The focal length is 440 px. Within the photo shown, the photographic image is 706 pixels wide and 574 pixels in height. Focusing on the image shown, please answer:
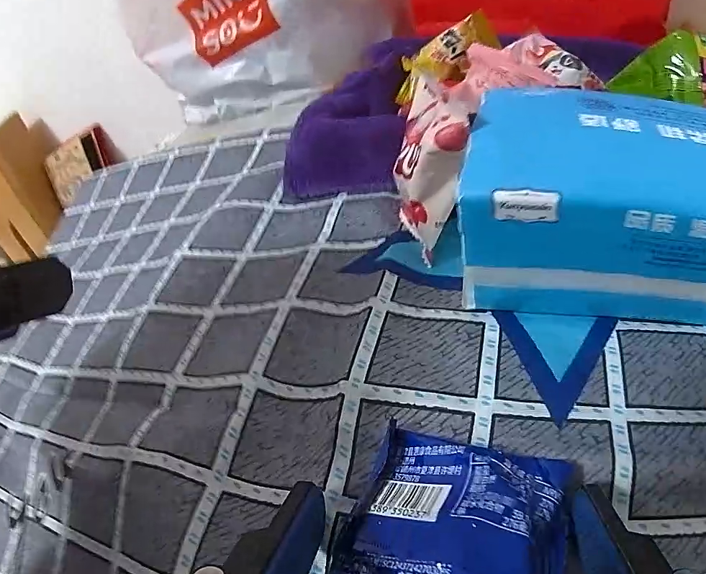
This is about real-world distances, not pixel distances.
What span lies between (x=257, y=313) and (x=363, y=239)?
0.193 ft

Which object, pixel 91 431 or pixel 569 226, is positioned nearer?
pixel 569 226

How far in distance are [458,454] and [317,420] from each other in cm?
5.1

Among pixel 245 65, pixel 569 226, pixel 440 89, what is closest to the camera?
pixel 569 226

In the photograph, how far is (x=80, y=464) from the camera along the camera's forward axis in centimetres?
15.9

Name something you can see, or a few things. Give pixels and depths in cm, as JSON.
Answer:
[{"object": "pink-and-red snack pack", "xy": [430, 175], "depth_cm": 16.1}, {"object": "small blue snack packet", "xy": [455, 535], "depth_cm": 8.9}, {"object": "checked bedspread", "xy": [150, 348], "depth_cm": 19.7}, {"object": "blue tissue pack", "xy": [646, 204], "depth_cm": 10.4}]

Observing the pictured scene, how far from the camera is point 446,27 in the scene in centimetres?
35.0

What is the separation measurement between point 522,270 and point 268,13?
34.1 centimetres

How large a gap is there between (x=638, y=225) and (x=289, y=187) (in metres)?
0.189

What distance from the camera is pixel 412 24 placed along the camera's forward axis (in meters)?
0.395

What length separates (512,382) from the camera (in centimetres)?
13.4

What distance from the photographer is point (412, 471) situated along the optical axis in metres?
0.112

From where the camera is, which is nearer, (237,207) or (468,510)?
(468,510)

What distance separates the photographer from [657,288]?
0.122 m

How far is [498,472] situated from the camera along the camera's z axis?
10.0 centimetres

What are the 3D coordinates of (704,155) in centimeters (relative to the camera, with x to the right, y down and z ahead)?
(11.0, -5.1, 10.9)

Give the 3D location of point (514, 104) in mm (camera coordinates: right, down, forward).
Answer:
(56, -71, 151)

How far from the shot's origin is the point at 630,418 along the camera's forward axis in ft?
0.368
